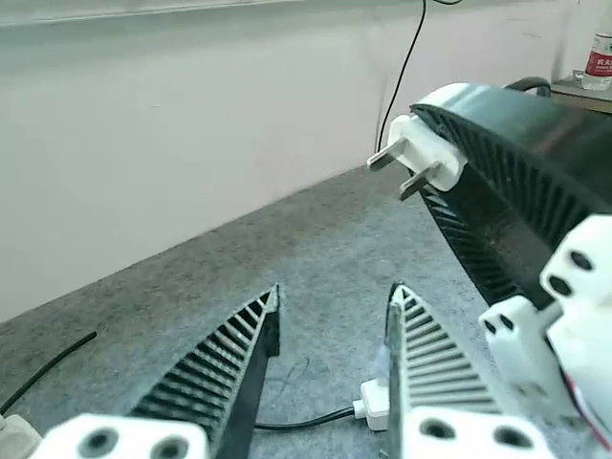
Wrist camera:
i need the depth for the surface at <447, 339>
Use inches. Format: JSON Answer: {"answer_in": 3.9}
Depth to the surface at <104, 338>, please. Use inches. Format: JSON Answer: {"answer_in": 14.3}
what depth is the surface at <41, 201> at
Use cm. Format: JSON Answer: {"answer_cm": 39.4}
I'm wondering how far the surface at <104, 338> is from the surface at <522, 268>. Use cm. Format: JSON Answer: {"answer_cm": 33.9}
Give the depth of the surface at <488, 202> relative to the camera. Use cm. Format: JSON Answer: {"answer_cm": 13.6}
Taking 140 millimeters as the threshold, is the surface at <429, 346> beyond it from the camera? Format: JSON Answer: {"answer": false}
